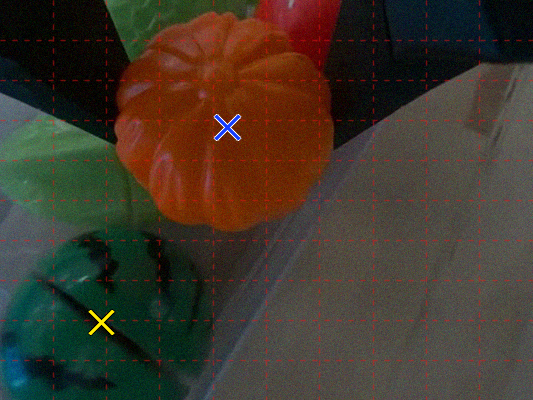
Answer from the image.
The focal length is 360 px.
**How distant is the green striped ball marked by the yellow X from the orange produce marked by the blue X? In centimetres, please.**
Around 6.5 centimeters, point to point.

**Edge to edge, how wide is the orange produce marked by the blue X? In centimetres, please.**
It measures about 4.9 centimeters.

